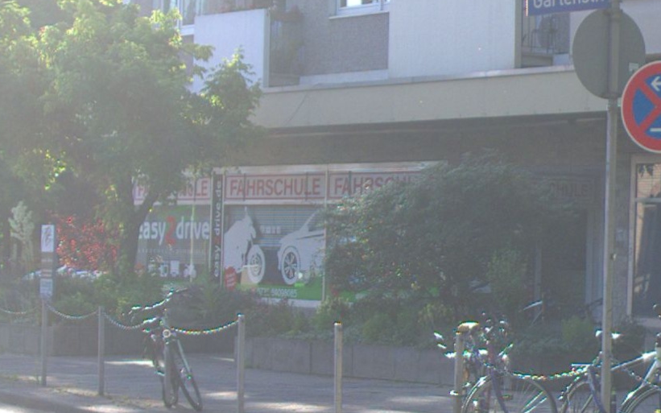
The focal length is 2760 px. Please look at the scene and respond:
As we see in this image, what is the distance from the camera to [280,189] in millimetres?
48515

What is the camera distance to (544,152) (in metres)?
41.4

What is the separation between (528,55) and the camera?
4064cm

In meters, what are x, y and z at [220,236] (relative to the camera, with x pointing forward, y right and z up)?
(50.98, -2.03, -0.55)

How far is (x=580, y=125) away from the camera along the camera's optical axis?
40.6m

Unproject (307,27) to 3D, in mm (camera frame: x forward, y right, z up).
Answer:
(48483, -405, 3109)

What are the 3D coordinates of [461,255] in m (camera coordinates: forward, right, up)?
(33.40, 1.59, -0.59)

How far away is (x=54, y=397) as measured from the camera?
28980 mm

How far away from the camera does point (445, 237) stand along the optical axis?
33.0 meters

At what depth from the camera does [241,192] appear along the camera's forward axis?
164 feet

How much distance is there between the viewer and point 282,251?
159 ft

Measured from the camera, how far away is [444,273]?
108ft

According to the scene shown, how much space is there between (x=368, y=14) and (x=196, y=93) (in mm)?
5104
